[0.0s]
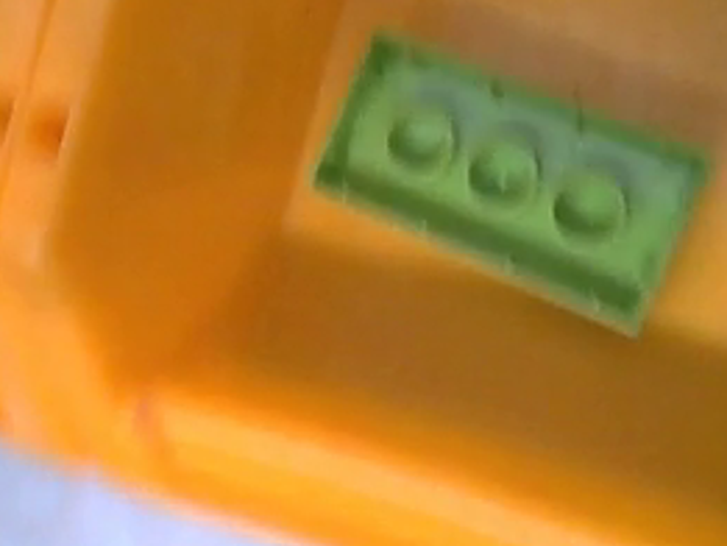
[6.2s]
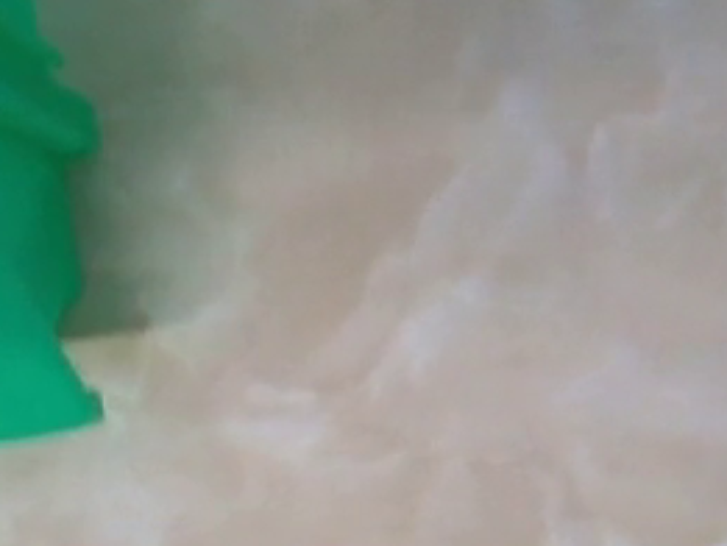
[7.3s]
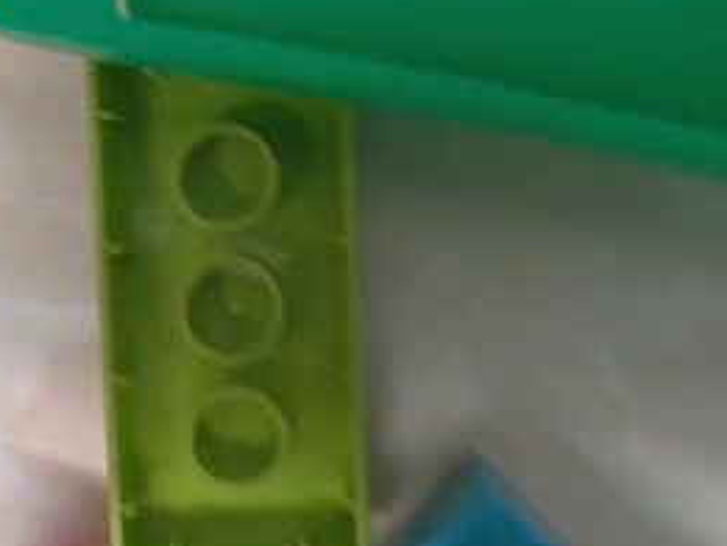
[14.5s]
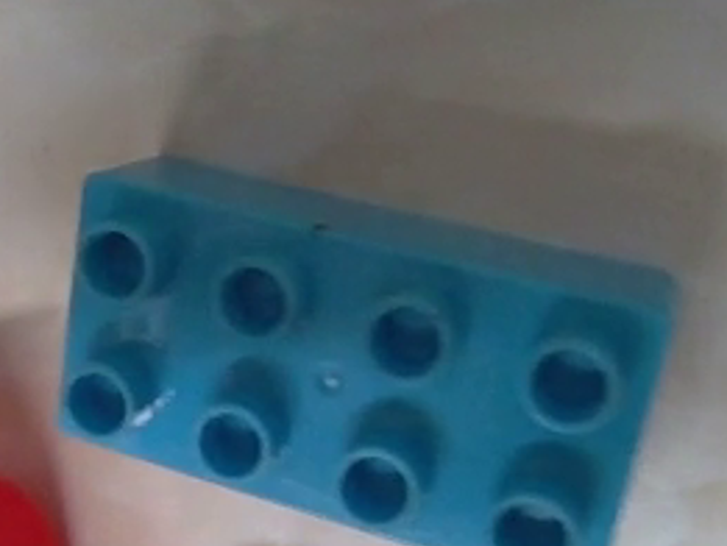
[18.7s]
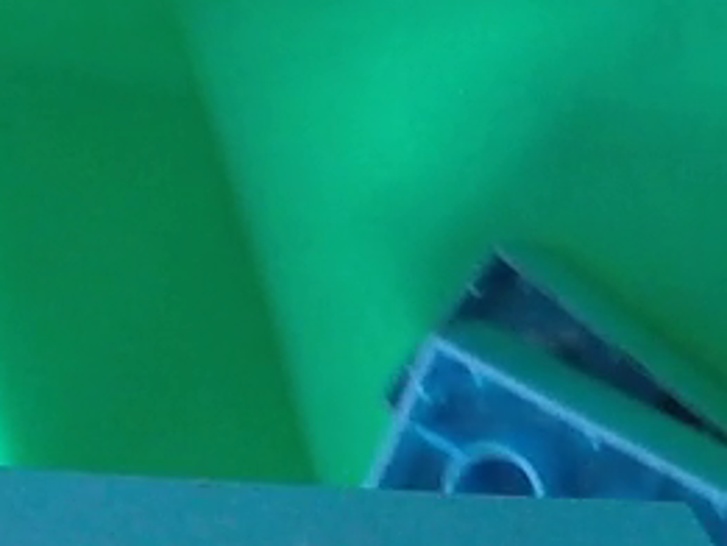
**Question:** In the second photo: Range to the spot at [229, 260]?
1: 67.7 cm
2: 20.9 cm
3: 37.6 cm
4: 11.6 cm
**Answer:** 2

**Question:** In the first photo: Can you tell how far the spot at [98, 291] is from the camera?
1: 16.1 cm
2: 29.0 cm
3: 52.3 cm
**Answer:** 1

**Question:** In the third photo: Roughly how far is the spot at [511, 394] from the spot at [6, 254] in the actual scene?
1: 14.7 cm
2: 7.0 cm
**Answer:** 2

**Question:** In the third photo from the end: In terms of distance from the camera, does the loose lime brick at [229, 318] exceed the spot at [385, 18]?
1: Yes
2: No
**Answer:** 1

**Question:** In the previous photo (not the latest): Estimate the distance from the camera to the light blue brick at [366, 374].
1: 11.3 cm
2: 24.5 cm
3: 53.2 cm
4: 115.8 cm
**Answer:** 1

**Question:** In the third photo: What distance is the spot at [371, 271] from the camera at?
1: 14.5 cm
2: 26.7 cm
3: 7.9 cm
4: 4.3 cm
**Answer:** 1

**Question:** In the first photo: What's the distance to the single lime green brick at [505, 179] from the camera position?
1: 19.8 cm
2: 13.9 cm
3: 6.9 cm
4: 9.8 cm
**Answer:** 1

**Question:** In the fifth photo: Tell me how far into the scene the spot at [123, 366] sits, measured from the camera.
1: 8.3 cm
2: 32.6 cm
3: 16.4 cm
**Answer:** 3

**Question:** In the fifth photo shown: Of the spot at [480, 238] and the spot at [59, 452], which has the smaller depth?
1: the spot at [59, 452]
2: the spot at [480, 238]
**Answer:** 1

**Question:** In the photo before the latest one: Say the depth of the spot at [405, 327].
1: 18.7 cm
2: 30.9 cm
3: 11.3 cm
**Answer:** 3

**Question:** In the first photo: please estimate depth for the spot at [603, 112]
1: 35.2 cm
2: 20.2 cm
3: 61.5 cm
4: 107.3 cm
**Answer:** 2

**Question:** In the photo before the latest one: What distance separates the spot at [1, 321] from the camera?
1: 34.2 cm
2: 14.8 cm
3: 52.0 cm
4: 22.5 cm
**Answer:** 2

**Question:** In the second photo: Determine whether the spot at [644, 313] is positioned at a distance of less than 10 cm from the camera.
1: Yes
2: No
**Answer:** 2

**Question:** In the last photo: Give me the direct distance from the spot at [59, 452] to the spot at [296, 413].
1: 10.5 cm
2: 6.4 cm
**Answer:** 2

